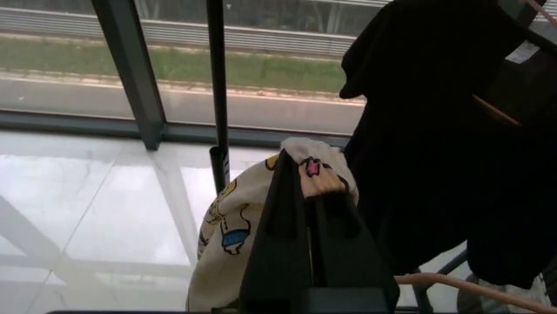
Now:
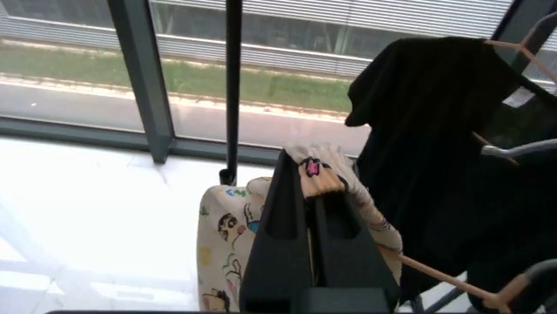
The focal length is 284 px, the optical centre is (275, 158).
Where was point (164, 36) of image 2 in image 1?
[150, 21]
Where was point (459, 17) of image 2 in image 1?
out of view
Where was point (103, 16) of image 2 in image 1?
[85, 2]
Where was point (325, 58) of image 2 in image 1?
[318, 39]
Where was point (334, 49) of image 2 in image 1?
[326, 28]
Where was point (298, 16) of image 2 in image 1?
out of view
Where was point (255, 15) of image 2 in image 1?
out of view
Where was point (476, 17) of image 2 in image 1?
out of view
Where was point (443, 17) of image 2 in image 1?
out of view
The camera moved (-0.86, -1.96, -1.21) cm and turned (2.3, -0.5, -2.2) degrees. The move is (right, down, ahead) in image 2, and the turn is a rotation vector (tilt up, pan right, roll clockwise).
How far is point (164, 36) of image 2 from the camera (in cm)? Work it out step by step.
In image 1: (150, 21)
Lens distortion: small
Without the rotation = (150, 21) rotated by (-2.3, 0.5, 2.2) degrees = (160, 31)
Parallax in y = 31 - 36 = -5 px, too small to triangulate
Depth ≈ 126.1 cm
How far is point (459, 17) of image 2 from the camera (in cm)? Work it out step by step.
In image 1: out of view, so can't triangulate
Depth ≈ 116.2 cm
